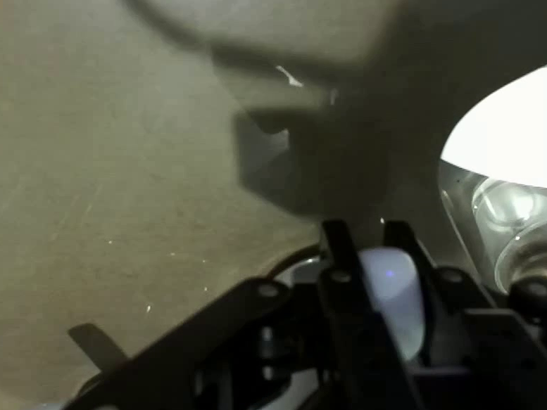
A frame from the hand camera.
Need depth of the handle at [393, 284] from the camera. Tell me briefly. It's roughly 13.4 centimeters from the lens.
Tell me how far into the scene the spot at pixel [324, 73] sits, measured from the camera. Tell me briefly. It's about 15.8 centimeters away.
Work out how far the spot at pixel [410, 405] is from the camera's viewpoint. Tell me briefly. Estimated at 7.6 centimeters.
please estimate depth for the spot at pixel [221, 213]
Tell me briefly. 19.0 centimeters or so.
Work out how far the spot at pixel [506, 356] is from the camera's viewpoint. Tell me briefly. 9.1 centimeters.
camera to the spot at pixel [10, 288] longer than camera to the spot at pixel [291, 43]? yes
